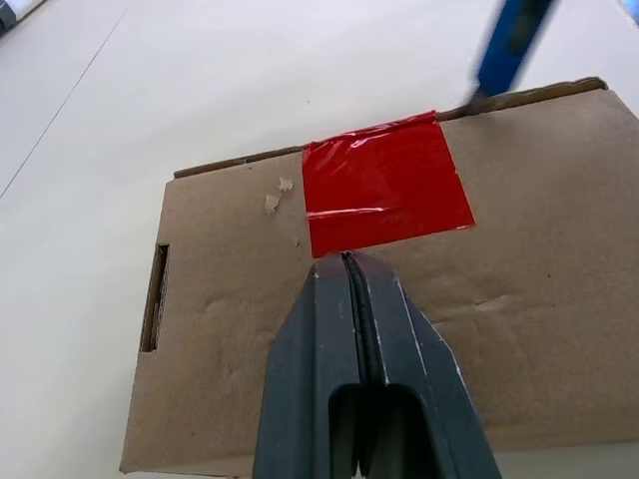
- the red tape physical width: 4.5 cm.
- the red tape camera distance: 11.9 cm.
